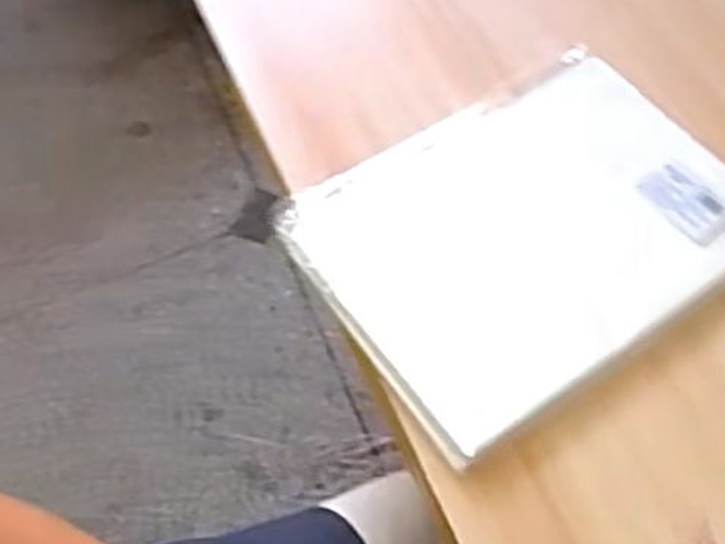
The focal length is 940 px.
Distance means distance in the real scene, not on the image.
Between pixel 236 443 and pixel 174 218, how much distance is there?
43.3 cm

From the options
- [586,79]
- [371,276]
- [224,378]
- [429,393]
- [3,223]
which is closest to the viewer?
[429,393]

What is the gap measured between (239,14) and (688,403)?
0.447 meters

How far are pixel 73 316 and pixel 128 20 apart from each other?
2.116 feet

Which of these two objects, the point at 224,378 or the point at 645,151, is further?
the point at 224,378

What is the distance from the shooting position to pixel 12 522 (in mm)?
427

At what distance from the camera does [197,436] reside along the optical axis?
4.702 ft

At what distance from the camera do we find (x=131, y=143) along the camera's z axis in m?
1.735

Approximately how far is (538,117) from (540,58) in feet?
0.208

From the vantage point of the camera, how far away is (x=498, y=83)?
67.9 cm

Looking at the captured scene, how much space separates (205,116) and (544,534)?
137.6 centimetres

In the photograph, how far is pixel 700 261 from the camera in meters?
0.580

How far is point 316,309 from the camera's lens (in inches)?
59.75

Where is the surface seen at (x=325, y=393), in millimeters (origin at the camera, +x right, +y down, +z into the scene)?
(-57, 188, 1445)

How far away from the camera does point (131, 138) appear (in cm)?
173.6

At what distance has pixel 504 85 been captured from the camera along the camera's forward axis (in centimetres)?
67.6

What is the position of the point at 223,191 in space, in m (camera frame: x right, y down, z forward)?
(-0.245, -0.141, 1.656)

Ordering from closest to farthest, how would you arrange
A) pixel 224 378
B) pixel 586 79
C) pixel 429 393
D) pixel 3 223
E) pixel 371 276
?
pixel 429 393, pixel 371 276, pixel 586 79, pixel 224 378, pixel 3 223

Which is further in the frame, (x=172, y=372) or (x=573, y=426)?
(x=172, y=372)

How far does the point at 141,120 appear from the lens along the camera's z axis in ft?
5.754

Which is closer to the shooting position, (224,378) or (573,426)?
(573,426)

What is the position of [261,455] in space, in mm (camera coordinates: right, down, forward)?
(-151, 276, 1404)

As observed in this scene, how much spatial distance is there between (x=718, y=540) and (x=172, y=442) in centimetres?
105.5
